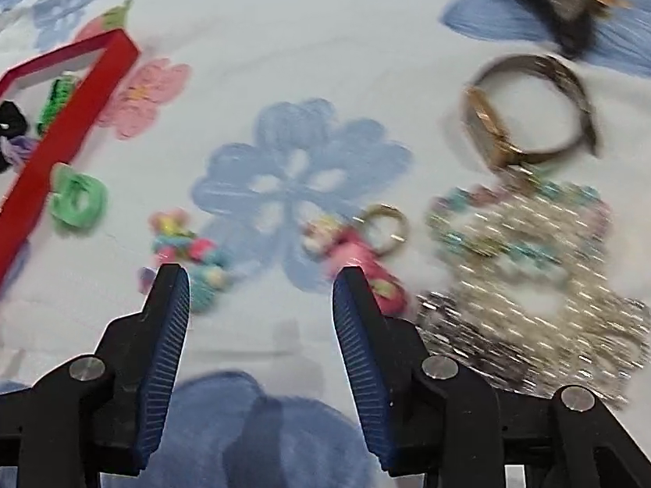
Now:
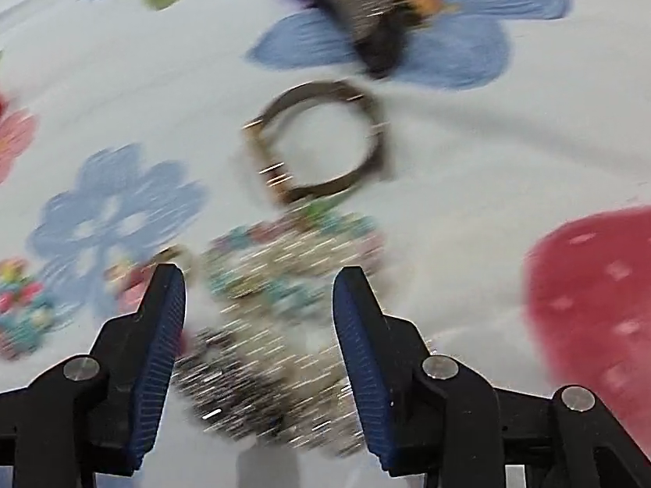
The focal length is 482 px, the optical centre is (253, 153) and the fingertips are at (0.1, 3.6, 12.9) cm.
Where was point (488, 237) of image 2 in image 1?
out of view
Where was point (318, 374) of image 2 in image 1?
[558, 337]
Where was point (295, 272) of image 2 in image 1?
[527, 235]
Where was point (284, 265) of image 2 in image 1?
[516, 228]
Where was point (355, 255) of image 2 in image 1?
[587, 222]
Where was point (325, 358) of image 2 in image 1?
[564, 319]
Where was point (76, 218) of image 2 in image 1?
[253, 171]
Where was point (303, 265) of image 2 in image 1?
[536, 229]
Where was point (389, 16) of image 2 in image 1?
[588, 1]
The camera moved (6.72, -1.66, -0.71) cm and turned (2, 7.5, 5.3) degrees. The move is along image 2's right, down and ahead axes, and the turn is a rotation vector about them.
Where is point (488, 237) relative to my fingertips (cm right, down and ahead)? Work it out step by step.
Match in image 1: out of view, so can't triangulate
Depth: about 15.6 cm
Right of the camera: about 8.4 cm
Down from the camera: about 3.0 cm
From the fingertips = (right, down, depth) - fingertips = (8.4, 3.0, 15.6) - (0.1, 3.6, 12.9) = (8.3, -0.6, 2.7) cm
If I closed now, would that point be between the fingertips? no
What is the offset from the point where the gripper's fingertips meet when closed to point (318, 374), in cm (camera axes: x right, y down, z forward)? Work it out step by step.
Match in image 1: (558, 337)
Lens distortion: too large to triangulate
Depth: about 14.6 cm
Right of the camera: about 2.1 cm
Down from the camera: about 7.3 cm
From the fingertips = (right, down, depth) - fingertips = (2.1, 7.3, 14.6) - (0.1, 3.6, 12.9) = (2.0, 3.7, 1.7) cm
If I closed now, would that point be between the fingertips? no
